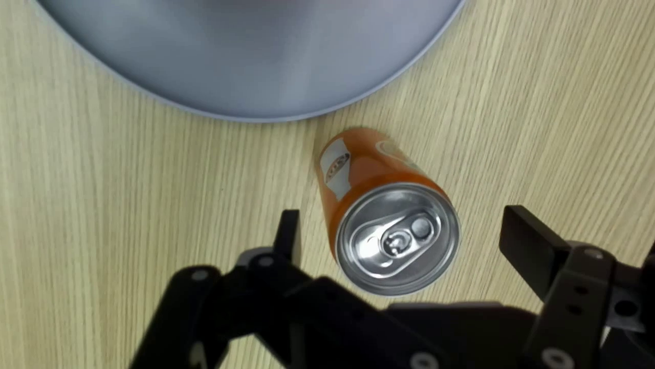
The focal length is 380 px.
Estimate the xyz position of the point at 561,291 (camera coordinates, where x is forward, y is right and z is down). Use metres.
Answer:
(0.094, 0.058, 0.027)

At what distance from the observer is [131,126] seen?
0.227m

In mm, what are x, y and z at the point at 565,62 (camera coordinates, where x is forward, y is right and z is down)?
(236, 148, -77)

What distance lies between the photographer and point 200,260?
260 mm

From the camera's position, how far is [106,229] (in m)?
0.247

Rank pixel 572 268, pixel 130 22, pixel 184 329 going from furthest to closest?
1. pixel 130 22
2. pixel 572 268
3. pixel 184 329

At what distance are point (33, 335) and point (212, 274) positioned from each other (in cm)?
25.2

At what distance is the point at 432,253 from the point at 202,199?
0.503 feet

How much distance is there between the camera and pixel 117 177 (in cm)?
23.6

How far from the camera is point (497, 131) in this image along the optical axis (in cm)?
24.8

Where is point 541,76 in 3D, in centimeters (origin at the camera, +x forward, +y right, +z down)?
(23.8, 13.4, -6.9)

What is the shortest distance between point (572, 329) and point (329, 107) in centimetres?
17.5

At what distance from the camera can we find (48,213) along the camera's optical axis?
0.785 feet

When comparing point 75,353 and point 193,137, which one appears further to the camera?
point 75,353

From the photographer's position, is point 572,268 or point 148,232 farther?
point 148,232

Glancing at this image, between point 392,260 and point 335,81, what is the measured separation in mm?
117

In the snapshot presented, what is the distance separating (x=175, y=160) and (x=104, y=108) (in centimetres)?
4.9

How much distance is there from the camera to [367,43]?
221mm

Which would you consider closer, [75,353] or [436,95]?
[436,95]

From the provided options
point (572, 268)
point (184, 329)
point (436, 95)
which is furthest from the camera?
point (436, 95)

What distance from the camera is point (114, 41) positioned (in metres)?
0.207

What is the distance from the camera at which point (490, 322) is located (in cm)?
9.2

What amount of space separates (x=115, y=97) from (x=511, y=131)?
0.249m
